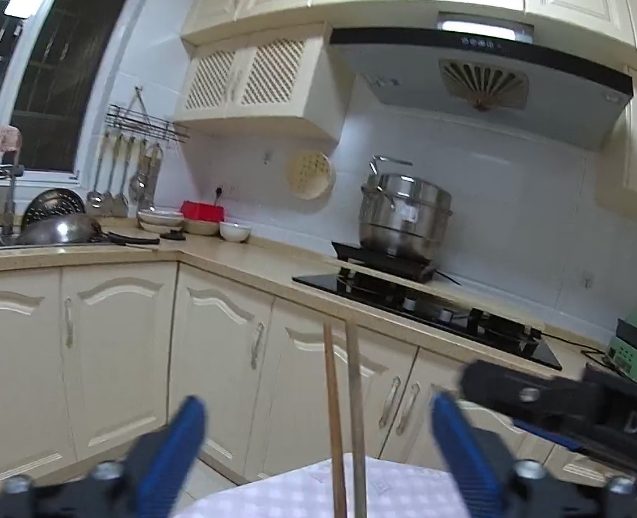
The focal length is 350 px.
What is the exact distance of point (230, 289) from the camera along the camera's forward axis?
99.9cm

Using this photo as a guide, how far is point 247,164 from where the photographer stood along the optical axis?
1681 mm

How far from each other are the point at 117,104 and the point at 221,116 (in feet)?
1.573

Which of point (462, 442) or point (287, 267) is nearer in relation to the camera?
point (462, 442)

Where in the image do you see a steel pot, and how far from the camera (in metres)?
[402, 223], 0.978 metres

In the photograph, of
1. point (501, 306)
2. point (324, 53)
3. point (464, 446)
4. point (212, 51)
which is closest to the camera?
point (464, 446)

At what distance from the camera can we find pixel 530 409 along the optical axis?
9.2 cm

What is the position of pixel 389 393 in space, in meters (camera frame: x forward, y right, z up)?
(0.774, 0.169, -0.315)

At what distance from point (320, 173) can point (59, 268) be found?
1.068 metres

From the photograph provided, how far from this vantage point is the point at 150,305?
103.0 centimetres

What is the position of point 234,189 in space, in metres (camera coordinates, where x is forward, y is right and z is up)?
(1.717, -0.419, 0.358)

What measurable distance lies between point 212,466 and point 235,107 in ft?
4.626

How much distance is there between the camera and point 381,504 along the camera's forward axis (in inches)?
11.58

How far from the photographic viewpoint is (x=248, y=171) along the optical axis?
1.679 metres

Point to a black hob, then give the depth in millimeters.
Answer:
(422, 308), 857 millimeters

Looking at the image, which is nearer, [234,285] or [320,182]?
[234,285]

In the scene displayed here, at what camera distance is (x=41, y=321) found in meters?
0.686

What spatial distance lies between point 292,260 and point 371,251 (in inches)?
16.01

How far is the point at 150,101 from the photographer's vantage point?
138.0 cm
